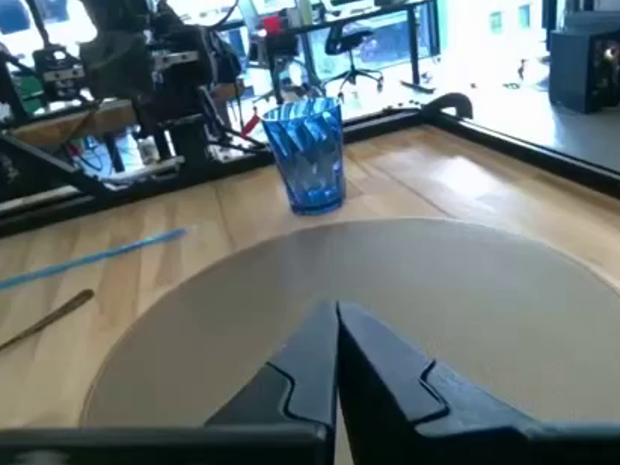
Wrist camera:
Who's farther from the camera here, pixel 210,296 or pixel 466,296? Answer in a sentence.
In this photo, of pixel 210,296 and pixel 466,296, the more distant one is pixel 210,296.
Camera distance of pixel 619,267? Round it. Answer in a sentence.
Measured from the camera, pixel 619,267 is 14 inches away.
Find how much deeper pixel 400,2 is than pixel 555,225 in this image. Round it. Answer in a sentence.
The depth gap between pixel 555,225 and the farther pixel 400,2 is 158 inches.
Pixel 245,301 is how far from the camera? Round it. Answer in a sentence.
The distance from the camera to pixel 245,301 is 16 inches.
